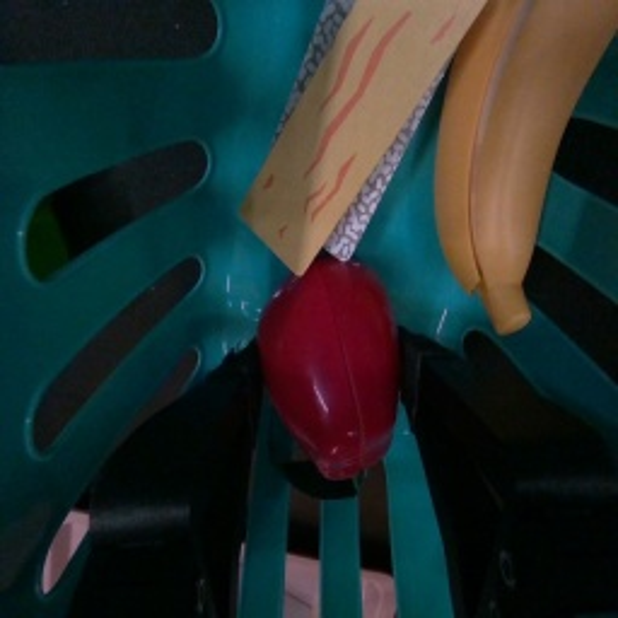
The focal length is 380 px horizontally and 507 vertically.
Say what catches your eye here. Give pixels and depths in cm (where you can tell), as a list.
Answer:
- apple (329,365)
- striped orange packet (372,124): 11.1 cm
- teal basket (121,269)
- banana (517,148)

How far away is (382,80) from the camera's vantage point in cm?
10.8

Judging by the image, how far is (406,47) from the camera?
0.346 ft

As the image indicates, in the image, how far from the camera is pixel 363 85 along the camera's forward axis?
0.110 metres
